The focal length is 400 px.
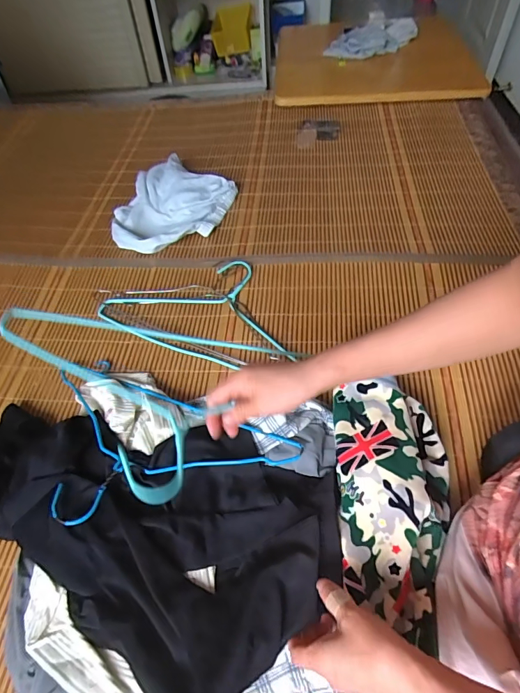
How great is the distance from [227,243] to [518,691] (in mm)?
710

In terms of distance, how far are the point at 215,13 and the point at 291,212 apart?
165.9 centimetres

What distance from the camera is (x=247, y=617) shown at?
14.73 inches

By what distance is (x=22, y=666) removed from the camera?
0.396m

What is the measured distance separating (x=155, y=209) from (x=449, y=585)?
30.82 inches

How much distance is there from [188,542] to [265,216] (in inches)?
24.45

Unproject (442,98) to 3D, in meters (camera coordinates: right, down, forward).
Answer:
(0.452, -0.612, 1.017)

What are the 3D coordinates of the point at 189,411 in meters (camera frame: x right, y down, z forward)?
(-0.096, 0.090, 0.549)

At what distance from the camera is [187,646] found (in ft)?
1.254

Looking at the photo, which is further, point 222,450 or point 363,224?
point 363,224

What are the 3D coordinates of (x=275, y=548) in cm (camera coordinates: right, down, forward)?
(1.6, 21.3, 41.7)

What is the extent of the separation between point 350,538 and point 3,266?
0.726m

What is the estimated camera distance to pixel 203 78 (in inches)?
78.79

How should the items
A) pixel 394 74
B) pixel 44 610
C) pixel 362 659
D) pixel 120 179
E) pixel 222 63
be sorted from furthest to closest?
pixel 222 63, pixel 394 74, pixel 120 179, pixel 44 610, pixel 362 659

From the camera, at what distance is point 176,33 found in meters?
1.934

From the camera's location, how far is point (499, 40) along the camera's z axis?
5.671 ft

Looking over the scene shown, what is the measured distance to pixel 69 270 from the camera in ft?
2.399

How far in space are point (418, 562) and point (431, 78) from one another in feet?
4.429

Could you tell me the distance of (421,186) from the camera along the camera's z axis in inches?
33.57

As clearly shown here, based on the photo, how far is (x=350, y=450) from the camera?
470 millimetres

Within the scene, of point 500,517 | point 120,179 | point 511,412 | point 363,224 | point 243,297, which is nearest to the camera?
point 500,517

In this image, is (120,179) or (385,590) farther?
(120,179)
